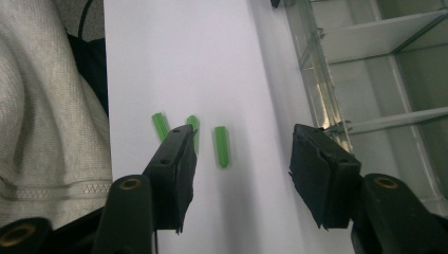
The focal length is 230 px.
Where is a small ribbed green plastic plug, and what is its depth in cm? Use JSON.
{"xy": [223, 155], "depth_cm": 14.4}
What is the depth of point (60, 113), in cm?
17.4
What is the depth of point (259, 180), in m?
0.14
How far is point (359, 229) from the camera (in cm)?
6.6
